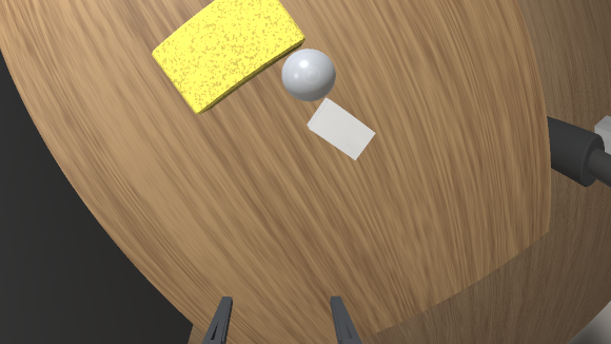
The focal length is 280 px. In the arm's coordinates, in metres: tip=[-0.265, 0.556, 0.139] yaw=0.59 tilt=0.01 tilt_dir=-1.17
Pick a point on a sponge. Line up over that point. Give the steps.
Sponge: pixel (228, 44)
Where the gripper would land: (281, 178)
Error right in the image ~ -0.039 m
Error up in the image ~ 0.123 m
Image right, in the arm's axes = (cos(yaw), sin(yaw)) = (cos(0.59), sin(0.59)) = (0.831, 0.556)
Image up, in the arm's axes = (-sin(yaw), cos(yaw)) = (-0.556, 0.831)
Move = error right * image right + error up * image up = -0.039 * (0.831, 0.556) + 0.123 * (-0.556, 0.831) = (-0.101, 0.081) m
Goal = tip + move = (-0.265, 0.556) + (-0.101, 0.081) = (-0.366, 0.637) m
Distance to move = sqrt((-0.101)**2 + 0.081**2) = 0.129 m
Lined up already (within 0.02 m)? 0.129 >= 0.02, so no
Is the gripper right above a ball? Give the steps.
Ball: pixel (309, 75)
Where the gripper would land: (281, 178)
Error right in the image ~ 0.021 m
Error up in the image ~ 0.098 m
Image right, in the arm's axes = (cos(yaw), sin(yaw)) = (cos(0.59), sin(0.59)) = (0.831, 0.556)
Image up, in the arm's axes = (-sin(yaw), cos(yaw)) = (-0.556, 0.831)
Move = error right * image right + error up * image up = 0.021 * (0.831, 0.556) + 0.098 * (-0.556, 0.831) = (-0.037, 0.093) m
Goal = tip + move = (-0.265, 0.556) + (-0.037, 0.093) = (-0.302, 0.649) m
Distance to move = sqrt((-0.037)**2 + 0.093**2) = 0.100 m
Lined up (within 0.02 m)? 0.100 >= 0.02, so no
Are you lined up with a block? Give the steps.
Block: pixel (340, 129)
Where the gripper would land: (281, 178)
Error right in the image ~ 0.051 m
Error up in the image ~ 0.053 m
Image right, in the arm's axes = (cos(yaw), sin(yaw)) = (cos(0.59), sin(0.59)) = (0.831, 0.556)
Image up, in the arm's axes = (-sin(yaw), cos(yaw)) = (-0.556, 0.831)
Move = error right * image right + error up * image up = 0.051 * (0.831, 0.556) + 0.053 * (-0.556, 0.831) = (0.013, 0.072) m
Goal = tip + move = (-0.265, 0.556) + (0.013, 0.072) = (-0.252, 0.628) m
Distance to move = sqrt(0.013**2 + 0.072**2) = 0.073 m
Lined up (within 0.02 m)? 0.073 >= 0.02, so no
